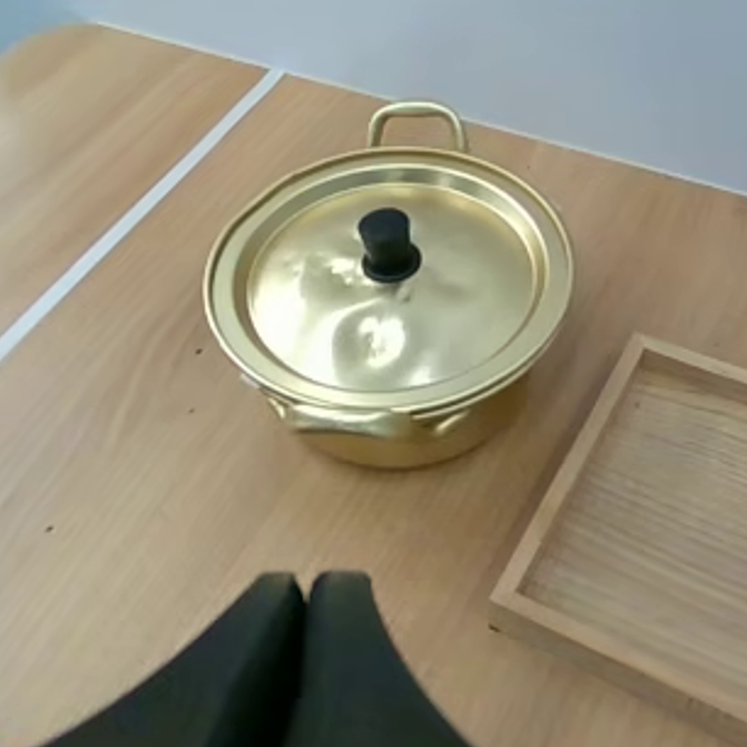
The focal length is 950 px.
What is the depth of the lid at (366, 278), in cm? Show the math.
Physical span ≈ 16.9 cm
Edges: (206, 278), (570, 278)
Span in pixels = 570 − 206 = 364 px
Depth = focal length × physical span / span in pixels = 950 × 16.9 / 364 = 44.1 cm
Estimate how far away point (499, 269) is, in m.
0.437
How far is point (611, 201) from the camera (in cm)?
56.5
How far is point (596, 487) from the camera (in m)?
0.430
